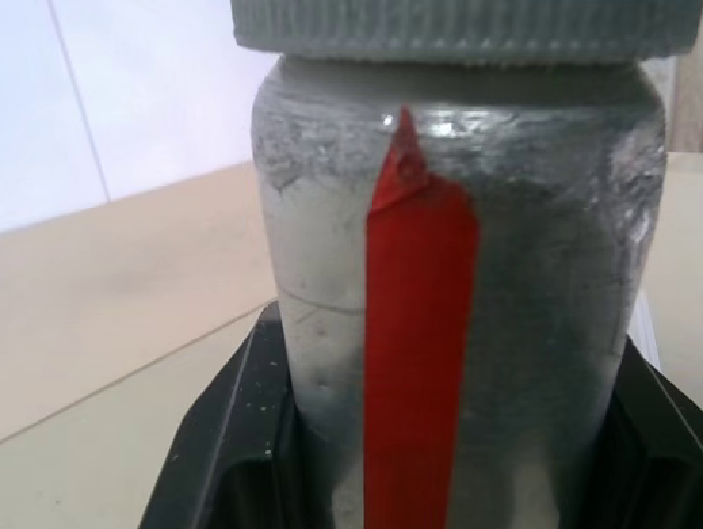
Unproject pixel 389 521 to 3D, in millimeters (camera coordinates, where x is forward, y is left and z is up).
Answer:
(64, -5, -31)

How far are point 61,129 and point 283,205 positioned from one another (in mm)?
648

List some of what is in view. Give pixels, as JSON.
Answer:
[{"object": "silvery jar", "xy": [535, 288]}]

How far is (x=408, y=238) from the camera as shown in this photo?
0.199 ft

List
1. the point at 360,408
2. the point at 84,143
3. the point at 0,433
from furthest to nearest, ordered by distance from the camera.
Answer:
the point at 84,143 → the point at 0,433 → the point at 360,408

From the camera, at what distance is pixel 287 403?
0.06m

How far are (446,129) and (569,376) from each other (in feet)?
0.10

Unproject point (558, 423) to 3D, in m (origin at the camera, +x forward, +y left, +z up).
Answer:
(0.059, -0.023, -0.018)

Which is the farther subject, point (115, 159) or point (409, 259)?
point (115, 159)

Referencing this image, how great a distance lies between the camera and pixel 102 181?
2.139ft

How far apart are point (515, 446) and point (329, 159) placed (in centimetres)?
3.9

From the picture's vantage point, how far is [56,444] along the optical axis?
23.7 cm

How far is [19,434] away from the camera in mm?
247

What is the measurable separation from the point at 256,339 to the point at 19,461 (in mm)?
213

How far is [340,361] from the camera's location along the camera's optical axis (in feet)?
0.19

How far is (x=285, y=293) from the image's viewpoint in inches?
2.45

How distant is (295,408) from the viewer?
6.6 cm

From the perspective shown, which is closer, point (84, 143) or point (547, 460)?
point (547, 460)
